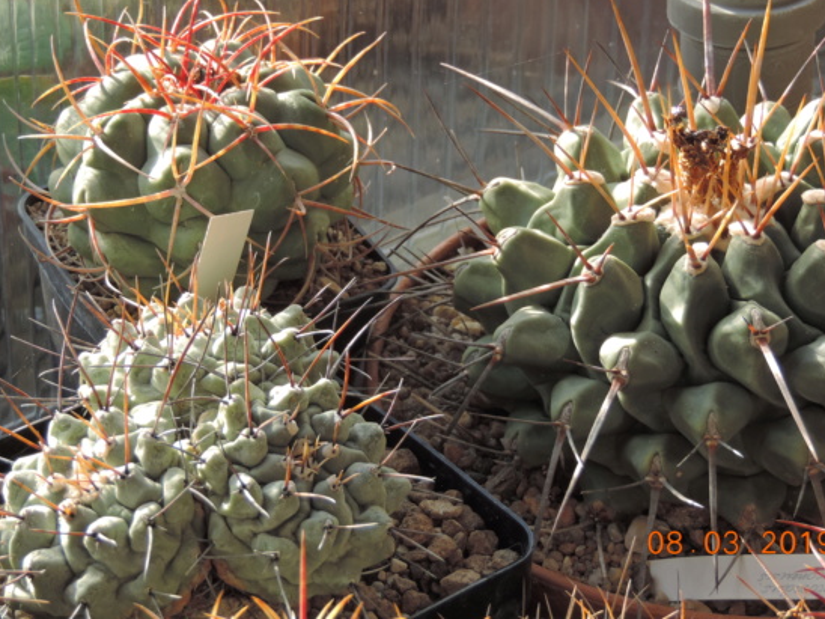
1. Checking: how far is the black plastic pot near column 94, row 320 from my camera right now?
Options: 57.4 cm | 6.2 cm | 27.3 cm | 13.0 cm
57.4 cm
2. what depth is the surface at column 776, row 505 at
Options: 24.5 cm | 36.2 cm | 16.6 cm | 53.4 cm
53.4 cm
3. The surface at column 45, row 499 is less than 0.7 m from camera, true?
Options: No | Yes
Yes
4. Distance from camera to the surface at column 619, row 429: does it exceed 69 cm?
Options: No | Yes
No
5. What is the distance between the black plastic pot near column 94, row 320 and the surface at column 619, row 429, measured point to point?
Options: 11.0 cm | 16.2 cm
16.2 cm
